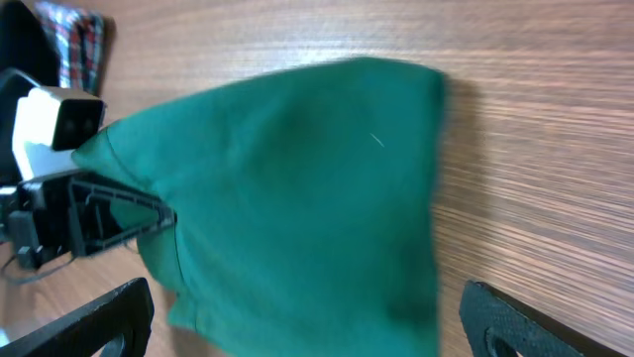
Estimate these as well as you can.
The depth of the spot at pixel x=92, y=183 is 9.5 inches.
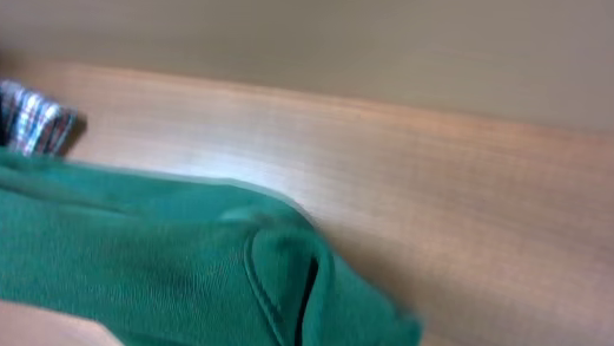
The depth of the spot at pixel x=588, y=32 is 10.8 inches.
